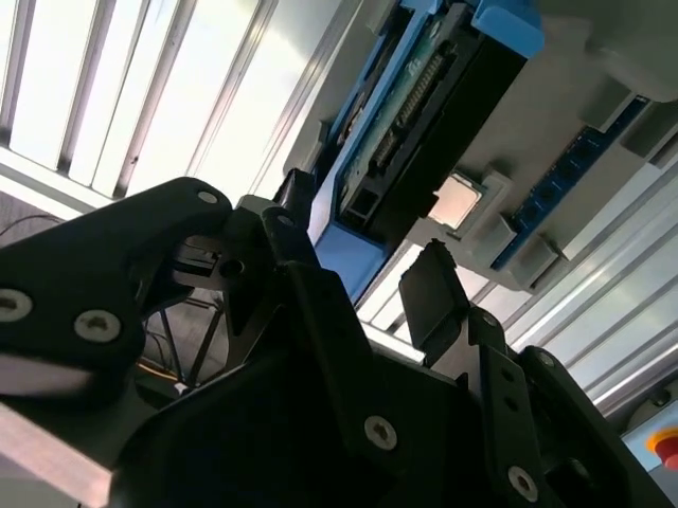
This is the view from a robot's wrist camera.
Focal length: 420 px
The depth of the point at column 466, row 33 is 0.105 meters.
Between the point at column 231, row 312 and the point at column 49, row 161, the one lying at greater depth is the point at column 49, row 161.
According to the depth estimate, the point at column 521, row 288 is 0.300 meters from the camera.
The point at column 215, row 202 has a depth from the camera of 0.104 meters.
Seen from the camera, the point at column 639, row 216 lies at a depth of 0.301 meters.
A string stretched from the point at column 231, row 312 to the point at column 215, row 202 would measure 0.027 meters.
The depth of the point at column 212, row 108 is 0.270 meters.
